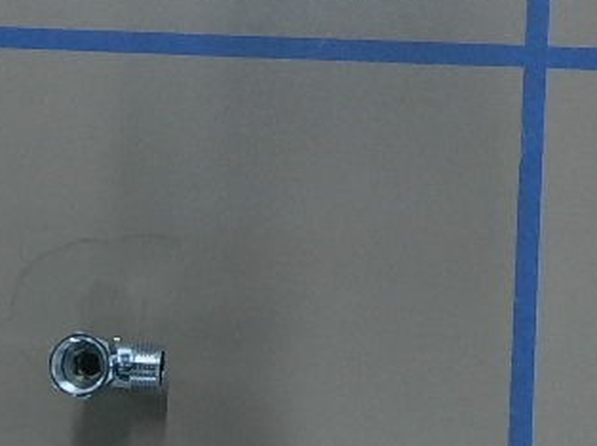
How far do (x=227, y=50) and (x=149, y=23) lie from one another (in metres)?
0.04

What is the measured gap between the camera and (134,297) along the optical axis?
39.3cm

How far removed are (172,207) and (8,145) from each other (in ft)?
0.27

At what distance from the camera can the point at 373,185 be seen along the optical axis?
398 millimetres

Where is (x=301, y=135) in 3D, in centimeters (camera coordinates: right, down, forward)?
(0.1, -4.0, 40.1)

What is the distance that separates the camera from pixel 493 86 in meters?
0.40

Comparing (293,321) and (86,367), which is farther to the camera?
(293,321)

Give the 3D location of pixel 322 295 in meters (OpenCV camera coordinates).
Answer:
(0.011, 0.032, 0.393)

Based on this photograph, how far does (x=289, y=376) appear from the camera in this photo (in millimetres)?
389

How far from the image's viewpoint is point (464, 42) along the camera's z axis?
1.328 feet

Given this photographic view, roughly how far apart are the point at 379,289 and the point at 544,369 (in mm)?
80

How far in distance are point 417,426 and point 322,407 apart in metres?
0.04

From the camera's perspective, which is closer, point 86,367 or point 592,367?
point 86,367

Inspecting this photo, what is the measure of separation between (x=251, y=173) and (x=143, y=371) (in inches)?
4.08

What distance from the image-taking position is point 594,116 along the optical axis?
0.40 metres

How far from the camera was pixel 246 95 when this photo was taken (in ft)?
1.32

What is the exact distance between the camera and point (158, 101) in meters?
0.40

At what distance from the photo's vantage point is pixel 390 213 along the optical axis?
0.40 m

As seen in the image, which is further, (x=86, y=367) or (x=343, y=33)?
(x=343, y=33)

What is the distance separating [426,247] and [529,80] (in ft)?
0.29

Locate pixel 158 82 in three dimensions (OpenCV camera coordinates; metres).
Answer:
(-0.064, -0.065, 0.404)
